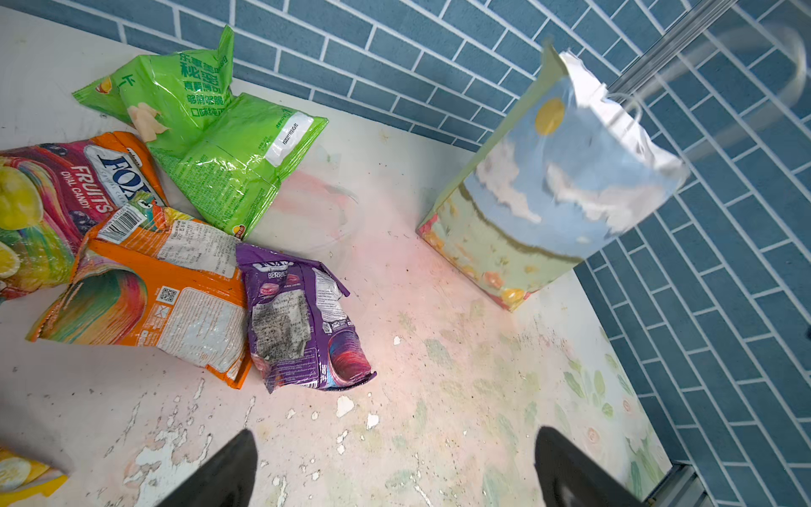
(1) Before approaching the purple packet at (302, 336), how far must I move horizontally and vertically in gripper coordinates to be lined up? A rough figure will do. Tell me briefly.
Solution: Go 3 in to the left and 3 in down.
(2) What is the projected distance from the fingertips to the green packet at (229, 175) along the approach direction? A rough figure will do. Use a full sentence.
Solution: Along where the gripper points, the separation between its tips and the green packet at (229, 175) is 9 in.
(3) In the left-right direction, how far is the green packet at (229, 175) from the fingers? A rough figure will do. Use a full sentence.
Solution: Compared with the fingertips, the green packet at (229, 175) sits off to the side by 6 in to the left.
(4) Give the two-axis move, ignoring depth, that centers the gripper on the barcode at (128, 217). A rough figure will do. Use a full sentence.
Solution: The planar move that aligns the end effector with the barcode at (128, 217) is 9 in to the left and 1 in up.
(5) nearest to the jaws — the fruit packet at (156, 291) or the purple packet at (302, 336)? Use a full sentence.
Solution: Checking the fruit packet at (156, 291) against the purple packet at (302, 336), the one nearer my gripper is the purple packet.
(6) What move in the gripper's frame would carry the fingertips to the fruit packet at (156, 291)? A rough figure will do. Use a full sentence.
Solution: The gripper should go 7 in to the left, 1 in down and 5 in forward.
